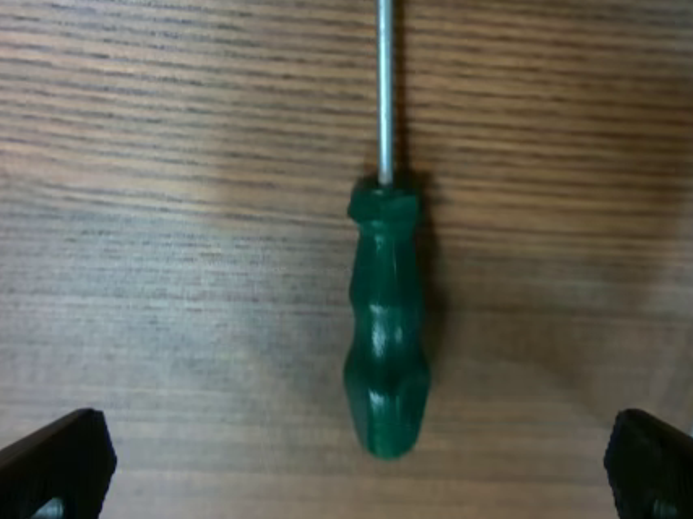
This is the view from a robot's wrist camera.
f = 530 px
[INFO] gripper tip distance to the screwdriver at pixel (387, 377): 2.6 cm
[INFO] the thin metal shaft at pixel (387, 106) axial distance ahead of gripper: 3.5 cm
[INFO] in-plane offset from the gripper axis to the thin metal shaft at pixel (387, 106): 0.5 cm to the right; 5.1 cm up
